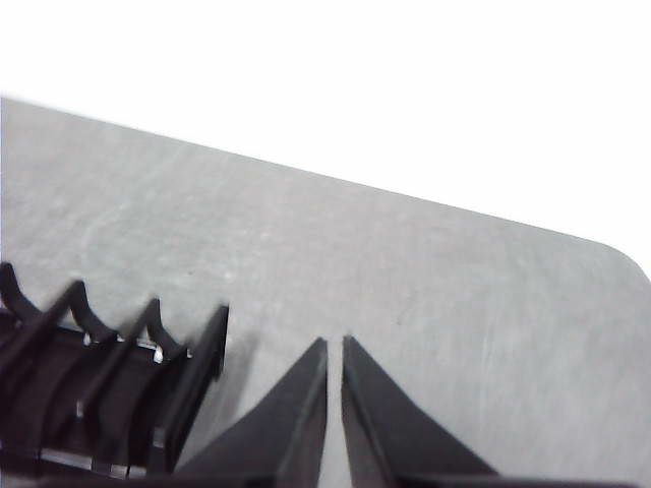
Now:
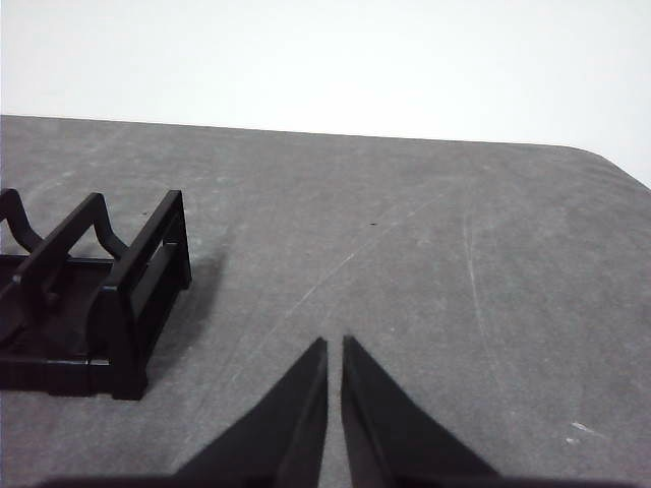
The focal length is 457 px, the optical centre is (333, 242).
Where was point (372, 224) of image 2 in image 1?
[397, 323]
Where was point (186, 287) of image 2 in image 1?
[217, 379]
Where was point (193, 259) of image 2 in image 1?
[227, 345]
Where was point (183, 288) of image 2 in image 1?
[214, 381]
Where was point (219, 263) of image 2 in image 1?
[249, 353]
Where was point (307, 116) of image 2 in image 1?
[357, 167]
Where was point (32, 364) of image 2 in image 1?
[78, 468]
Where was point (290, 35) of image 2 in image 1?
[357, 92]
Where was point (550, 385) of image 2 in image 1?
out of view
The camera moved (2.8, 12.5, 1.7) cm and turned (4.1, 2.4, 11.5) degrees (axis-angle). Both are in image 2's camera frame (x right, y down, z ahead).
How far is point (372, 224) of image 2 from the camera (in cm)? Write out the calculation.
Same point in image 1: (397, 323)
Lens distortion: small
Without the rotation = (397, 323) rotated by (-4.1, -2.4, -11.5) degrees = (397, 344)
Disparity in y = 344 - 224 = 120 px
Pixels from centre = 344 - 242 = 102 px
Depth = (focal length * move down - pixels from centre * move ahead) / disparity = (457 * 12.5 - 102 * 1.7) / 120 = (5712.5 - 173.4) / 120 = 5539.1 / 120 = 46.2 cm
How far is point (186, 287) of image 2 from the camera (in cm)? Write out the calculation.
Same point in image 1: (217, 379)
Lens distortion: small
Without the rotation = (217, 379) rotated by (-4.1, -2.4, -11.5) degrees = (227, 440)
Disparity in y = 440 - 287 = 153 px
Pixels from centre = 440 - 242 = 198 px
Depth = (focal length * move down - pixels from centre * move ahead) / disparity = (457 * 12.5 - 198 * 1.7) / 153 = (5712.5 - 336.6) / 153 = 5375.9 / 153 = 35.1 cm
